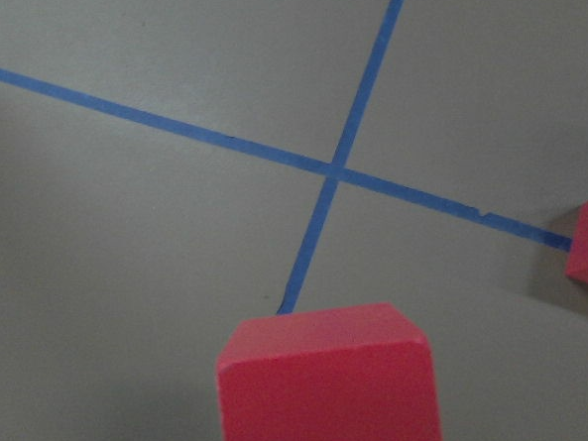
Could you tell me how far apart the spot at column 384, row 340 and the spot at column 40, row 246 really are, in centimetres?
29.9 cm.
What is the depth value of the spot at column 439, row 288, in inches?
11.8 in.
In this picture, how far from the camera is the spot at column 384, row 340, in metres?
0.114 m.
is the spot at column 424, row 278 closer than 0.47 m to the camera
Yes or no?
Yes.
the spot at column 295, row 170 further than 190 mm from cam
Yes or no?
Yes.
